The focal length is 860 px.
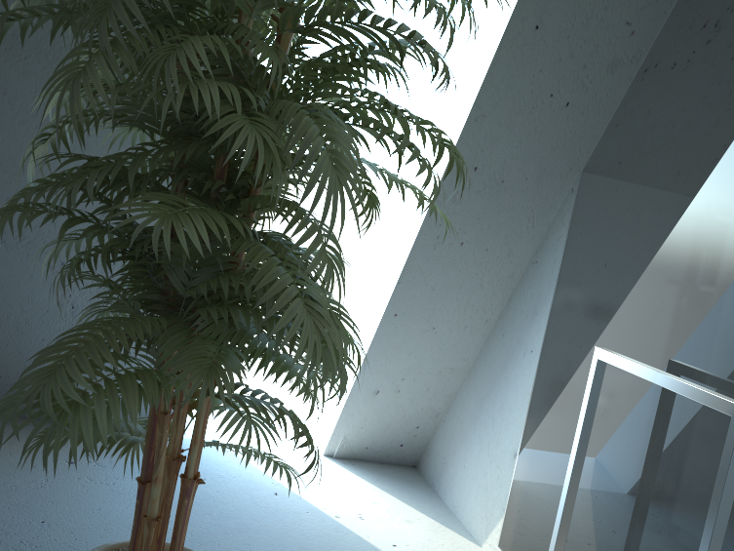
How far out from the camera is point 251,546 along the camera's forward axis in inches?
106

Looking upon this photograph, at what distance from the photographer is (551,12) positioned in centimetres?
248

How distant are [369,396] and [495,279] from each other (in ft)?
2.58

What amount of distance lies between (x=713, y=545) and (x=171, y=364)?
1125 mm

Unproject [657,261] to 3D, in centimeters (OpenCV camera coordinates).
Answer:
(78, -4, 231)

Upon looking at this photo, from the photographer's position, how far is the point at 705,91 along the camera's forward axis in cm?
224

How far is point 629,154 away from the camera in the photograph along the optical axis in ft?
8.41

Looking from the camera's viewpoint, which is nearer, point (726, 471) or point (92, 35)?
point (92, 35)

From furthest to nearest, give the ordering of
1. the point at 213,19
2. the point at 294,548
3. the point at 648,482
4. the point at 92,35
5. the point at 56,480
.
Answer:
the point at 56,480 > the point at 294,548 > the point at 648,482 > the point at 213,19 > the point at 92,35

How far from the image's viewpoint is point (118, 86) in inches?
56.3

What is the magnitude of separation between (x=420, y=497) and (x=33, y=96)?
6.82 feet

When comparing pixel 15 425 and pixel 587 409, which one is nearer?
pixel 15 425

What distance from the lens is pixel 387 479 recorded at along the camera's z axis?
366cm

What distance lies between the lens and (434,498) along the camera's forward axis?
3519 millimetres

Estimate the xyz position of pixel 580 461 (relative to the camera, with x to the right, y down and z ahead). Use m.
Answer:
(0.57, 0.50, 2.29)

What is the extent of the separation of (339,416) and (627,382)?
158 cm

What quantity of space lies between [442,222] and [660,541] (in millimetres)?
1312

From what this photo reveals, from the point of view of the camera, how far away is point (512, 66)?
2.59m

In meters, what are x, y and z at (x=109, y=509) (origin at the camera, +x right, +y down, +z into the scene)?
(-0.82, 0.75, 2.77)

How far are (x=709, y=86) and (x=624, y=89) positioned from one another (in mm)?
445

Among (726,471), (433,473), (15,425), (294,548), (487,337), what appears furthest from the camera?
(433,473)

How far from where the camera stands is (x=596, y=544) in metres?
2.34
